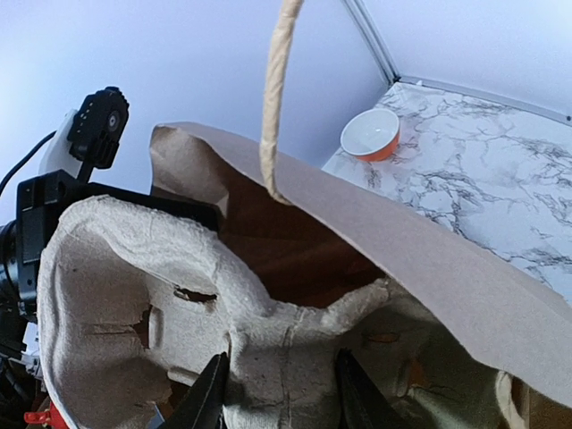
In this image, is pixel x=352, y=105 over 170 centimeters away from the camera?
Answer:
Nope
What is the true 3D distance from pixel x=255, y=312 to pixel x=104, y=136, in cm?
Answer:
17.2
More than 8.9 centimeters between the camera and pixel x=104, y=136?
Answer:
Yep
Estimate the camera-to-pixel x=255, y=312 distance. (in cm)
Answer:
7.3
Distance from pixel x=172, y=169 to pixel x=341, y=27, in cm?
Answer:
59.9
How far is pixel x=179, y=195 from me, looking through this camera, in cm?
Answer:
17.2
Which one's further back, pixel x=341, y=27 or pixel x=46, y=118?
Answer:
pixel x=341, y=27
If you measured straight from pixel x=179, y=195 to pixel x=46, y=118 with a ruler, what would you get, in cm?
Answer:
41.5
